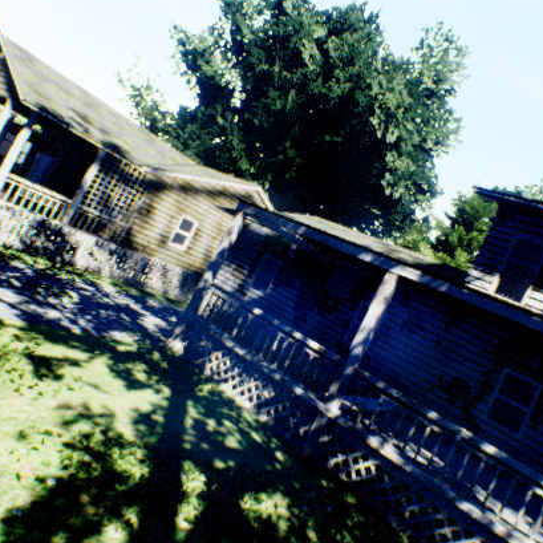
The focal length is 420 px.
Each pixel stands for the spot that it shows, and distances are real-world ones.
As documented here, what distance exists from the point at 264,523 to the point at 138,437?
2.26 m

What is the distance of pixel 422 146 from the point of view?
45.4 metres

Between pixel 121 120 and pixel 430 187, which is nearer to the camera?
pixel 121 120

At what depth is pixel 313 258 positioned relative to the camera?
16210mm

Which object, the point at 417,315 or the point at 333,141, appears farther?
the point at 333,141

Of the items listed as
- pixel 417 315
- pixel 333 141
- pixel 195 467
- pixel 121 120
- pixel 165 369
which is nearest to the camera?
pixel 195 467

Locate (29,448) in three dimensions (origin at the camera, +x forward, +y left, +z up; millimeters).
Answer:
(5328, 2717, -2021)

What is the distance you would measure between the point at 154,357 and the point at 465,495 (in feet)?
24.0

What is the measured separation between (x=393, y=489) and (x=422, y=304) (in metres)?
5.93

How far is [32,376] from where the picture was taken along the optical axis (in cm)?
718

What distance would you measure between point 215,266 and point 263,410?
4.17 meters

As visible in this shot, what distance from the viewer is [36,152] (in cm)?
2444

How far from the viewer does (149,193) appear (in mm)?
19399

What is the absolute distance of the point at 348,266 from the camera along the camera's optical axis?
598 inches

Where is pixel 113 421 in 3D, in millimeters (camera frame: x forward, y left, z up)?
(6862, 2333, -2268)

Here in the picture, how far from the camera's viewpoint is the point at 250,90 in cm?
5214

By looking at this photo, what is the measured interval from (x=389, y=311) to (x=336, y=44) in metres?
36.2

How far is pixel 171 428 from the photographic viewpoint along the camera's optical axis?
7.46m

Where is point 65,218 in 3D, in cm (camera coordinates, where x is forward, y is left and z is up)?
(1753, 772, 207)

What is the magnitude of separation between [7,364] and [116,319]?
5.16 m

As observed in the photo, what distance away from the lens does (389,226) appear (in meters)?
52.5

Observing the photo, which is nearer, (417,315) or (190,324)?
(190,324)

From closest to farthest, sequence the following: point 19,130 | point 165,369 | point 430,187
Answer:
point 165,369 → point 19,130 → point 430,187
